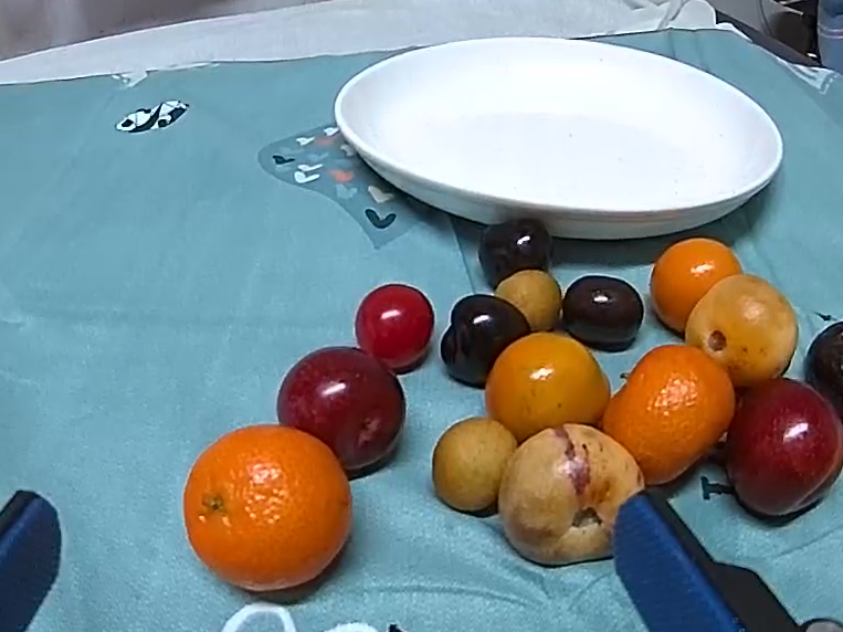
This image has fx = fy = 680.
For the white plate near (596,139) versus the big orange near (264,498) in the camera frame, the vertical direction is up.
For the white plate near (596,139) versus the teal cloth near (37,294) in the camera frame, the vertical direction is up.
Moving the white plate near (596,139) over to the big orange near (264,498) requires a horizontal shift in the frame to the left.
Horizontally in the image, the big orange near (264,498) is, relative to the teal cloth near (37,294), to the right.
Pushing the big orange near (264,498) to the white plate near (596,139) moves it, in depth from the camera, farther
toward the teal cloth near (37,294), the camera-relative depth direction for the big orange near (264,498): farther
